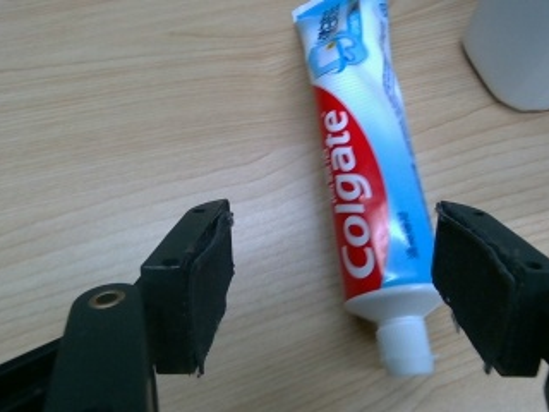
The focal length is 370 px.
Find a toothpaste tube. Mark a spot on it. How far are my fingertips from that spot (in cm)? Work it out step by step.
Where the fingertips would meet: at (330, 231), depth ≈ 11.4 cm
Toothpaste tube: at (383, 227), depth ≈ 13.1 cm
Ahead = object depth − fingertip depth = 13.1 − 11.4 = 1.7 cm
Right of the fingertips ≈ 2.0 cm
Down from the fingertips ≈ 0.0 cm
Distance = √(ahead² + right² + down²) = √(1.7² + 2.0² + 0.0²) = 2.6 cm
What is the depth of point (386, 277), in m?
0.124
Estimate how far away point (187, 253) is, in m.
0.073
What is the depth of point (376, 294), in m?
0.125
